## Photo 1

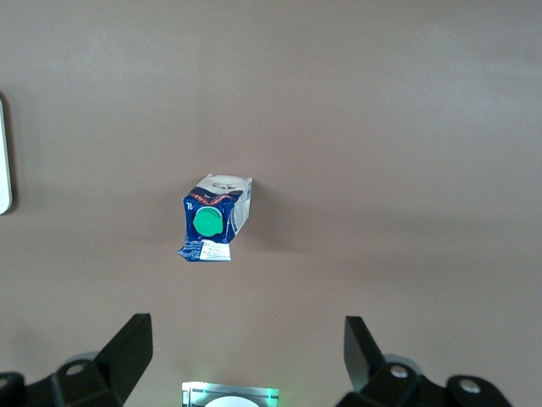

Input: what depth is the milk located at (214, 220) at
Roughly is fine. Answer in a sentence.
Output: The distance between the camera and the milk located at (214, 220) comes out to 37 cm.
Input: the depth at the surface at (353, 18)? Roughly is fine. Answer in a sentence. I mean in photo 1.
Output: The surface at (353, 18) is at a depth of 50 cm.
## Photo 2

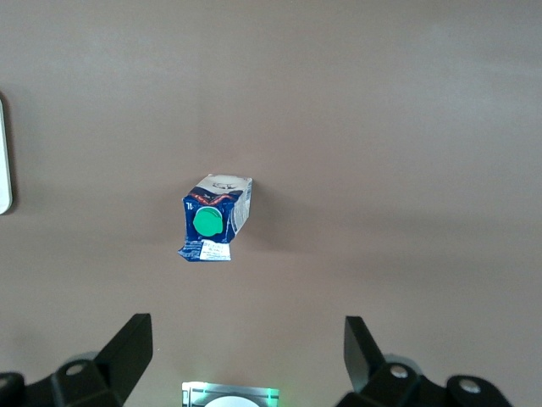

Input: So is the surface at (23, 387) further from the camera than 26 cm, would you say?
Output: Nope.
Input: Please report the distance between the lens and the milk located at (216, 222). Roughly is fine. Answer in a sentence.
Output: The scene depth at the milk located at (216, 222) is 37 cm.
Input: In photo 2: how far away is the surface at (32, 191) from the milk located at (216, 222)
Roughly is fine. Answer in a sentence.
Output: The Euclidean distance from the milk located at (216, 222) to the surface at (32, 191) measures 41 cm.
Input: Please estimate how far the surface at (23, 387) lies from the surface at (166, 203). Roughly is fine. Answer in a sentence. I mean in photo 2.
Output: The real-world distance between the surface at (23, 387) and the surface at (166, 203) is approximately 48 cm.
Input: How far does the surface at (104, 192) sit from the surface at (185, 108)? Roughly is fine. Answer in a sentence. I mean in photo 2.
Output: Taking depth into account, the surface at (185, 108) and the surface at (104, 192) are 21 cm apart.
